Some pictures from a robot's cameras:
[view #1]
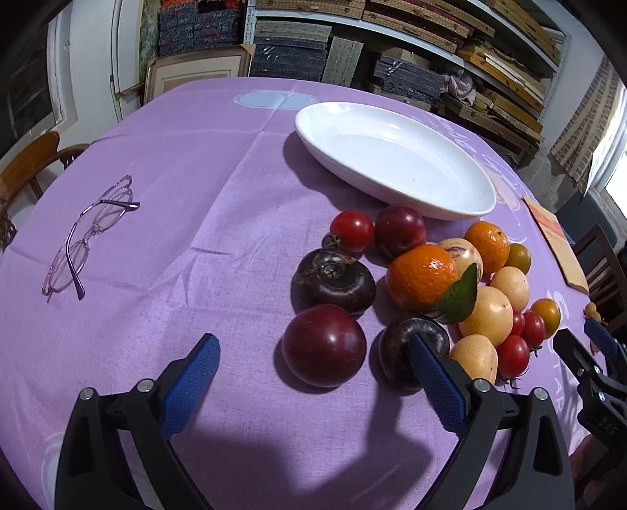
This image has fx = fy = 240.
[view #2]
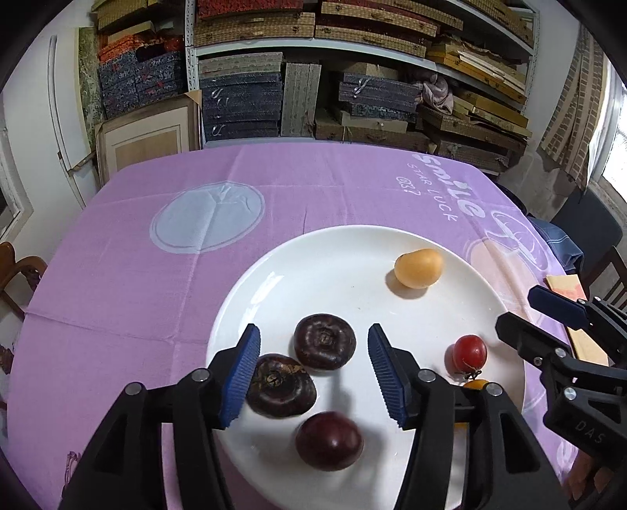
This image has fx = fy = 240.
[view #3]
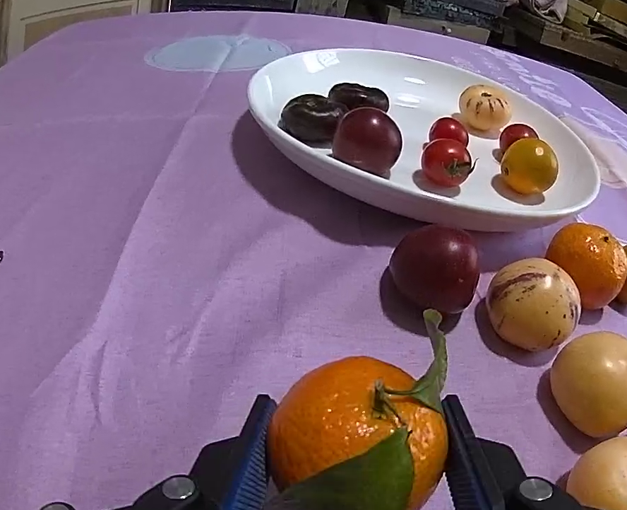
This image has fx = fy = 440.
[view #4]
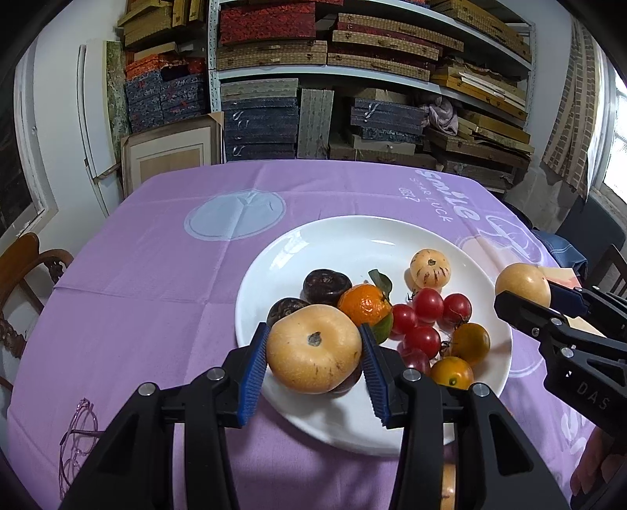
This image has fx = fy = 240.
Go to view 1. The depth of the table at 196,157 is 0.222 m.
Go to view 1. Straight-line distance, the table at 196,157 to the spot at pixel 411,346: 0.266 m.
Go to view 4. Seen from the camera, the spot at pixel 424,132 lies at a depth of 1.155 m.
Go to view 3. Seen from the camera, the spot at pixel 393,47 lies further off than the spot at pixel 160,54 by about 0.098 m.
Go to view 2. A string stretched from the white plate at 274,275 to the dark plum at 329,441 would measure 0.134 m.
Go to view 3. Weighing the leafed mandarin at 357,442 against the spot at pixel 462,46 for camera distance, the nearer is the leafed mandarin at 357,442.
